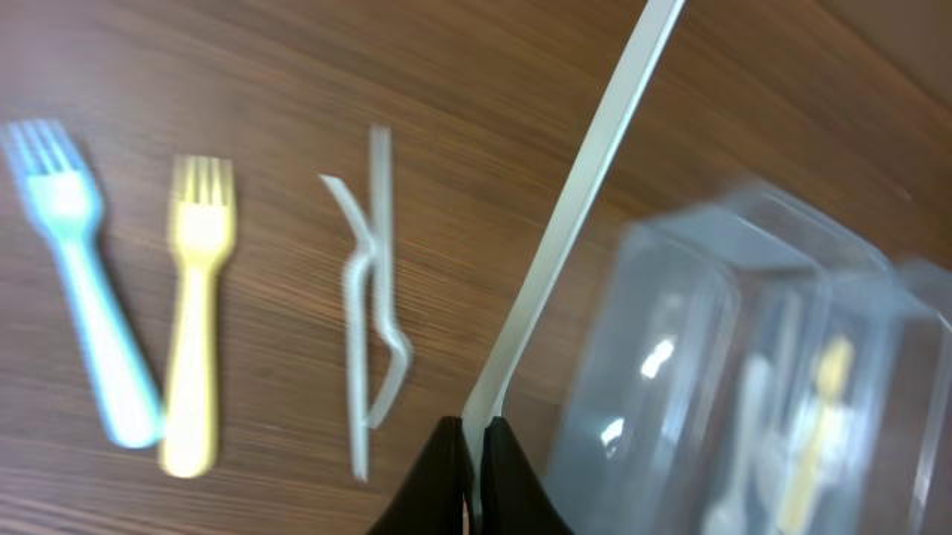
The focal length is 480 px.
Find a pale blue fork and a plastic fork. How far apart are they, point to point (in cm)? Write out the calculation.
Pale blue fork: pixel (54, 180), depth ~ 22.5 cm
Plastic fork: pixel (203, 190), depth ~ 24.8 cm
Offset in the image plane ~ 5.7 cm
Depth offset = 24.8 - 22.5 = 2.3 cm
Distance = sqrt(offset in the image plane**2 + depth offset**2) = sqrt(5.7**2 + 2.3**2) = 6.1 cm
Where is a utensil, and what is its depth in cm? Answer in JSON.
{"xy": [722, 513], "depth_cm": 36.2}
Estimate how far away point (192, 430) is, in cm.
24.0
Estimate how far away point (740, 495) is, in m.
0.368
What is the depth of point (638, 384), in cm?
33.9
